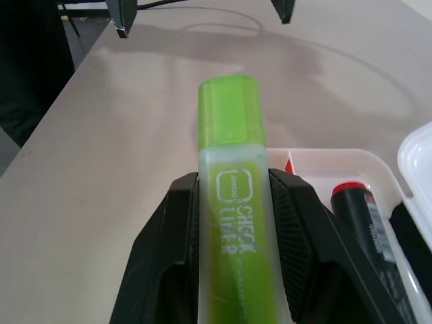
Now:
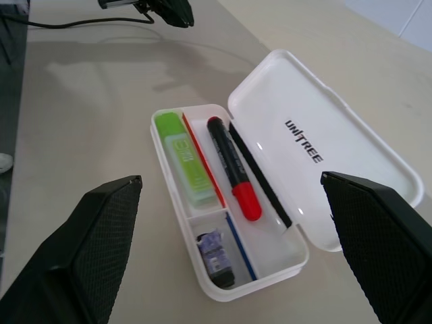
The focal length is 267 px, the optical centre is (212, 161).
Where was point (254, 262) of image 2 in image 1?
out of view
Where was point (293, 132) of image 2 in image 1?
out of view
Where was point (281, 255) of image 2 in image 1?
out of view
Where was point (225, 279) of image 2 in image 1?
out of view
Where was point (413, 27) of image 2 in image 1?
out of view
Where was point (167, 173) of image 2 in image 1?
hidden
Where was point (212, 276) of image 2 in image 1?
out of view
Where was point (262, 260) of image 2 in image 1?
out of view
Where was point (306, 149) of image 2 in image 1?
out of view
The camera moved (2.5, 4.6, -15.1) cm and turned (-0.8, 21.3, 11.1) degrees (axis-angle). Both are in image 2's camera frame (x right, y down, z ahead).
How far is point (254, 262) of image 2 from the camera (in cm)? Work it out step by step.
Same point in image 1: out of view, so can't triangulate
Depth ≈ 21.0 cm
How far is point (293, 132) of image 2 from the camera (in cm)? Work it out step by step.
Same point in image 1: out of view, so can't triangulate
Depth ≈ 25.1 cm
